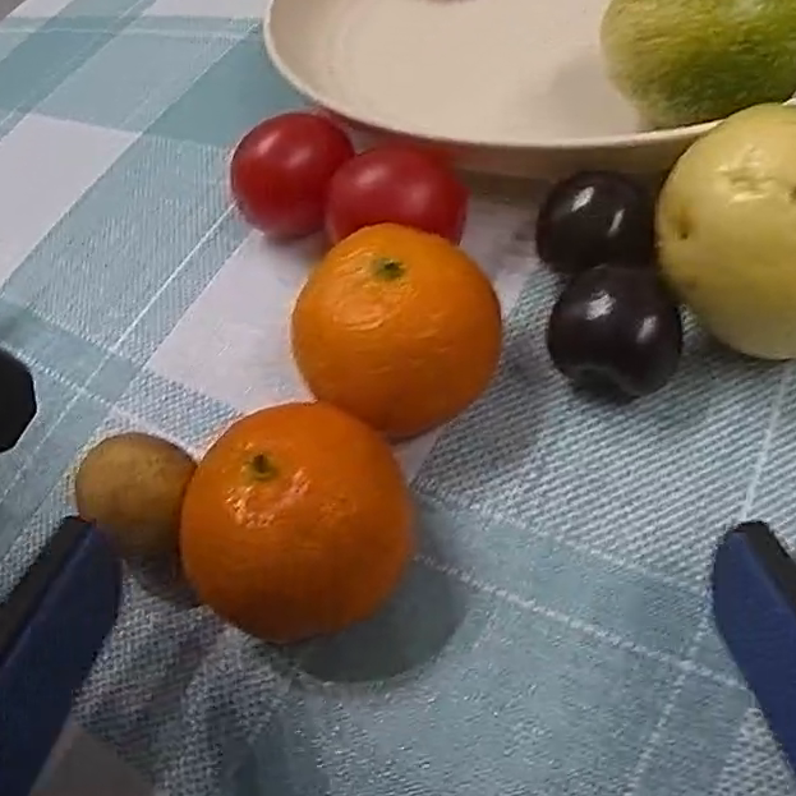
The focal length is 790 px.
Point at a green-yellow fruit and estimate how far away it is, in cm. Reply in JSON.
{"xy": [778, 216], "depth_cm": 11.7}
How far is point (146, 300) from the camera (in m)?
0.200
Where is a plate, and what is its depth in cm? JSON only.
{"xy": [488, 72], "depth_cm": 22.4}
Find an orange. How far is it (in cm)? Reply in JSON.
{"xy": [297, 515], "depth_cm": 11.6}
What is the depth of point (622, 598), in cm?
12.7
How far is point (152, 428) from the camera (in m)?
0.172
